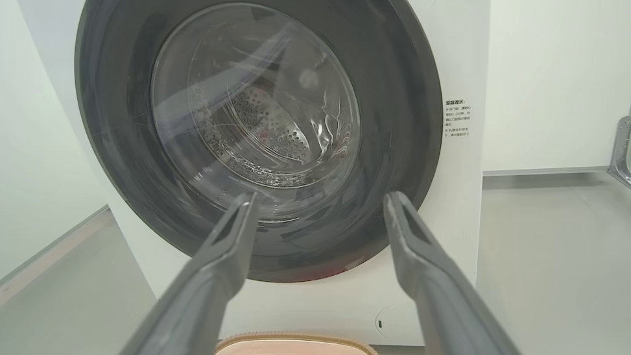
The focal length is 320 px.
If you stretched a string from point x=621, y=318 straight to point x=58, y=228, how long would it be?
1.720m

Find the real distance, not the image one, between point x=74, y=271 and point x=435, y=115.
About 1.356m, straight-line.

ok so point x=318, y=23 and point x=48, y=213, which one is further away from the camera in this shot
Point x=48, y=213 is the more distant one.

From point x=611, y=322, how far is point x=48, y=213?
Close to 1.690m.

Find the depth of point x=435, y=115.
0.375m.

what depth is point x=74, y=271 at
The camera is 1.167m from point x=74, y=271.

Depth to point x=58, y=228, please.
Roughly 1.224m from the viewpoint.

